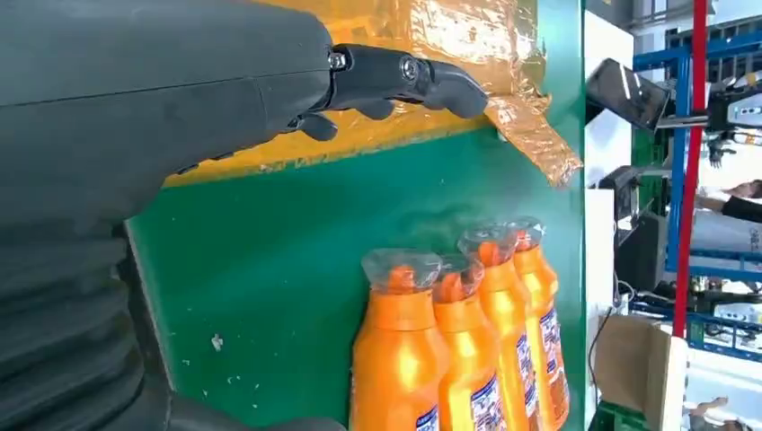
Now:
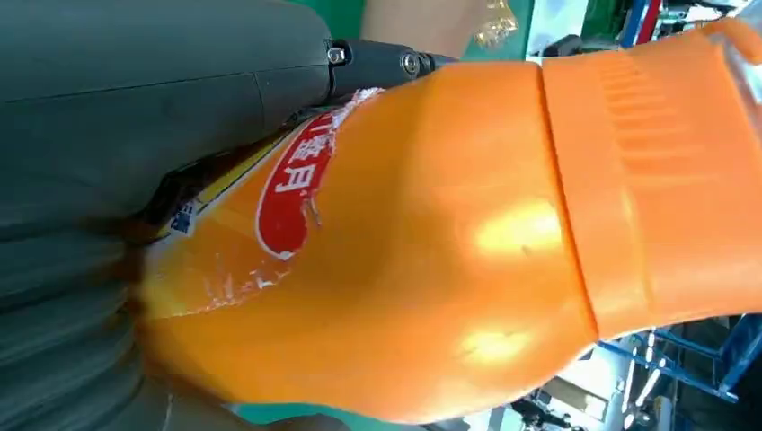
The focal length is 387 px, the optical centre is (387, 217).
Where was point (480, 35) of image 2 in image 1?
[549, 176]
